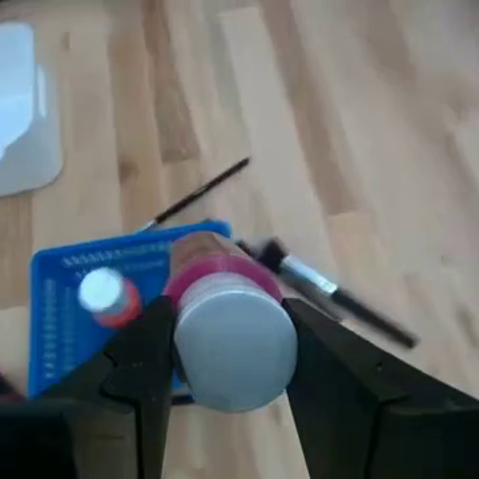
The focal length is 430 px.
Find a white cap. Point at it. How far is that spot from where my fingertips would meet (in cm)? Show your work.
Where the fingertips would meet: at (230, 316), depth ≈ 10.9 cm
White cap: at (103, 294), depth ≈ 26.5 cm
Ahead = object depth - fingertip depth = 26.5 - 10.9 = 15.6 cm
Right of the fingertips ≈ -6.3 cm
Down from the fingertips ≈ 1.3 cm
Total distance = sqrt(ahead^2 + right^2 + down^2) = sqrt(15.6^2 + (-6.3)^2 + 1.3^2) = 16.9 cm
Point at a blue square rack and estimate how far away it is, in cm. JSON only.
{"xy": [68, 337], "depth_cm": 34.9}
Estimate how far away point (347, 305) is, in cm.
33.6
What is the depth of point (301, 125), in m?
0.411
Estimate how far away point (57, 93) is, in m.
0.468
